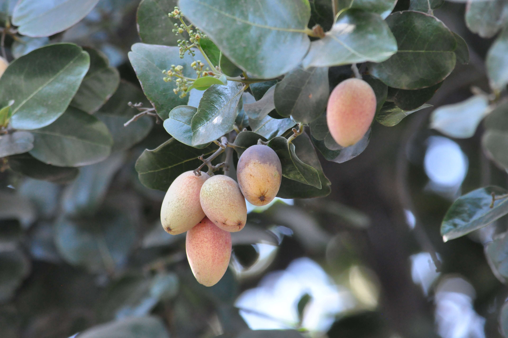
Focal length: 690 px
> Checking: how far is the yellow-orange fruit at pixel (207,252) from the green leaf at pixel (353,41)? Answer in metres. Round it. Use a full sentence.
As the crow flies, the yellow-orange fruit at pixel (207,252) to the green leaf at pixel (353,41) is 0.11 m.
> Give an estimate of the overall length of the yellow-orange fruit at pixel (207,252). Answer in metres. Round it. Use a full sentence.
Physically, the yellow-orange fruit at pixel (207,252) is about 0.03 m in length.
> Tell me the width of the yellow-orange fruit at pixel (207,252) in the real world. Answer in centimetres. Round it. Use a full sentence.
The width of the yellow-orange fruit at pixel (207,252) is 2 cm.
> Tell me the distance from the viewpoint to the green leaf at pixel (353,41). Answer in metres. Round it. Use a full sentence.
Measured from the camera, the green leaf at pixel (353,41) is 0.24 m away.
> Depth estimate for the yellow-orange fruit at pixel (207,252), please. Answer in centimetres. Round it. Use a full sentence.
Seen from the camera, the yellow-orange fruit at pixel (207,252) lies at a depth of 29 cm.
